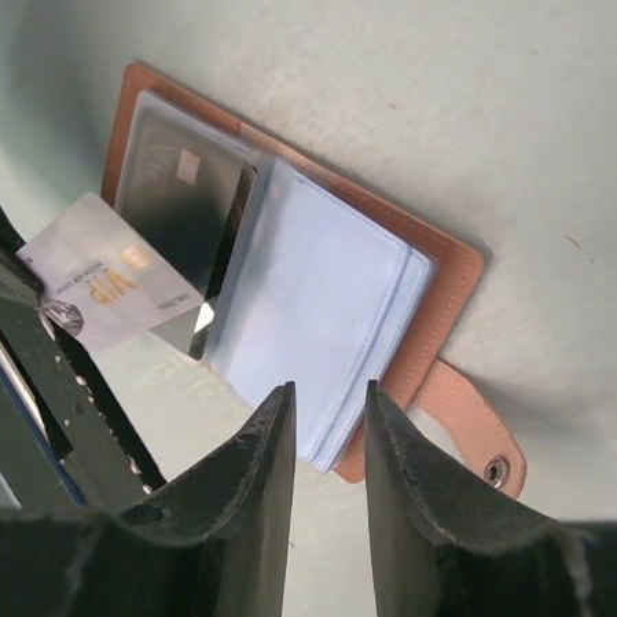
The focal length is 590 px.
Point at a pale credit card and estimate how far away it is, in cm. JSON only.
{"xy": [117, 292], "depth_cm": 22.6}
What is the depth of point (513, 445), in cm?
18.2
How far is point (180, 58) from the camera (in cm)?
22.1
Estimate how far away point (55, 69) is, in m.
0.252
